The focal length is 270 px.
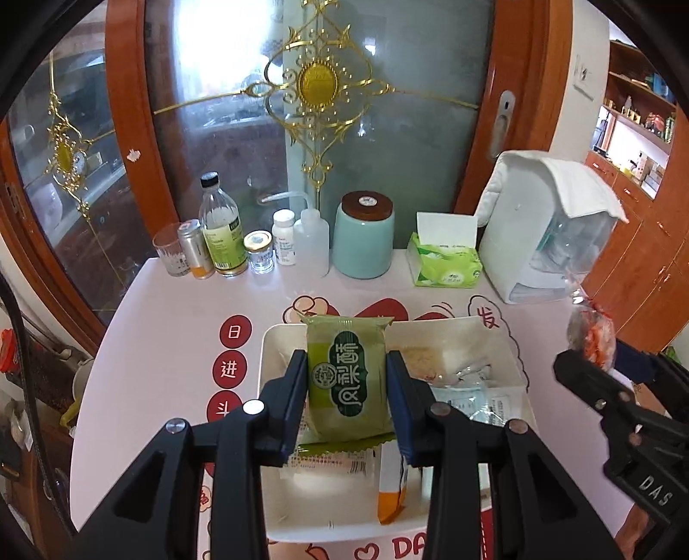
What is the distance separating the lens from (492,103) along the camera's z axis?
339mm

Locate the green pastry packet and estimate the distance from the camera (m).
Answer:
[350,379], 0.112 m

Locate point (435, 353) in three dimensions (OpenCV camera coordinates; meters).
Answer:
(0.134, 0.089, 0.360)

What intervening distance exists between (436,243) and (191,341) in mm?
464

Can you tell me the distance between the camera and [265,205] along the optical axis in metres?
0.491

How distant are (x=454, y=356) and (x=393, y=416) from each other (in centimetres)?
33.3

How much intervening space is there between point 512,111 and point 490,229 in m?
0.255

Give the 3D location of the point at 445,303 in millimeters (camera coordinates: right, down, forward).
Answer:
(189, 22, 462)

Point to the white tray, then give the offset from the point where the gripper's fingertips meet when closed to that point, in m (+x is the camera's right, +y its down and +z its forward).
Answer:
(275, 508), offset (-0.072, 0.198, 0.077)

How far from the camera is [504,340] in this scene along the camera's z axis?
0.308m

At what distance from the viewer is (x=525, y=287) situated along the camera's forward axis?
1.367ft

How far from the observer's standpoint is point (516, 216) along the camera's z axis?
1.245 ft

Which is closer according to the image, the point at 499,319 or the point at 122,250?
the point at 499,319

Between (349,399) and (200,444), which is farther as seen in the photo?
(349,399)

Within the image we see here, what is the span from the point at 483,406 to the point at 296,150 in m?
0.476

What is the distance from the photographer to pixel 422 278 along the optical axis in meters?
0.462

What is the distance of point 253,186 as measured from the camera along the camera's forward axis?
18.00 inches

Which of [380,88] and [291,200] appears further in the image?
[291,200]

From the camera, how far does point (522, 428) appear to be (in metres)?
0.061
